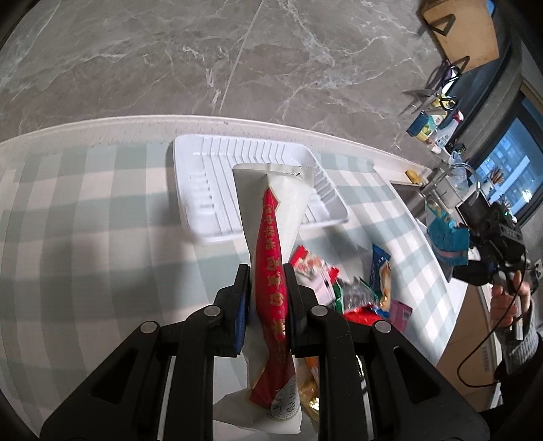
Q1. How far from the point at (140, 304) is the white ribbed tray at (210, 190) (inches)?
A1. Roughly 8.0 inches.

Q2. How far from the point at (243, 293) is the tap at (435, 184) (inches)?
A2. Roughly 60.9 inches.

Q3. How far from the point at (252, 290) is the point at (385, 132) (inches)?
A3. Roughly 29.5 inches.

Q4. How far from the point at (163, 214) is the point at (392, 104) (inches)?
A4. Roughly 27.0 inches.

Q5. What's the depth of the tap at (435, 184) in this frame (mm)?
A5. Roughly 1118 millimeters.

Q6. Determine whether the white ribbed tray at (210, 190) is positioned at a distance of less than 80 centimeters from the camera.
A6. Yep.

